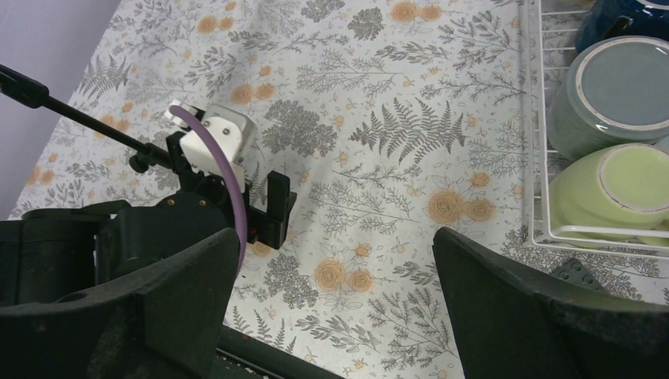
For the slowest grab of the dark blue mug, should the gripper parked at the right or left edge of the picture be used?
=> left
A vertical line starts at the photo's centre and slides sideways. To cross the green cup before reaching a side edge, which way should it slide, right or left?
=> right
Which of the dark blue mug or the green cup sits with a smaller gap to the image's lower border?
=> the green cup
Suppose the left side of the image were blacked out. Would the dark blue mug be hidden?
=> no
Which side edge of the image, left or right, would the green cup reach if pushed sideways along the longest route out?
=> left
